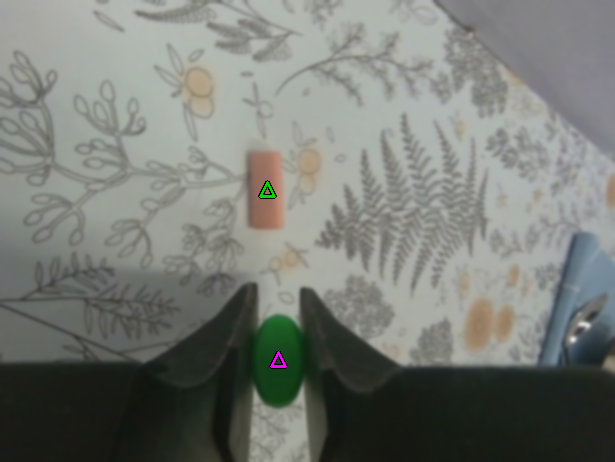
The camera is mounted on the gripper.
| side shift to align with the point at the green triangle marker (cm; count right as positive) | -0.5 |
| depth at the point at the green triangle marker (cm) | 15.8 |
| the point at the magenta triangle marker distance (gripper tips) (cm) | 4.1 |
